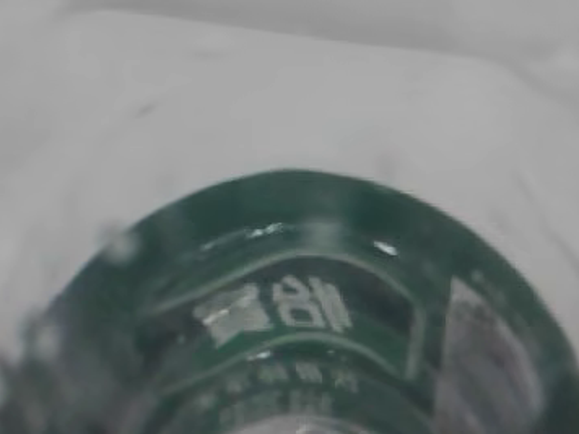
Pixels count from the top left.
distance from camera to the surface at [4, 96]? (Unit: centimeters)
32.7cm

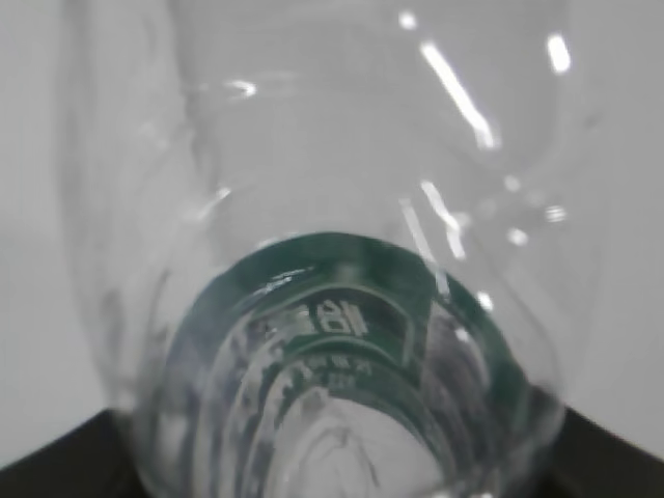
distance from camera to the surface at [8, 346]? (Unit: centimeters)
26.8cm

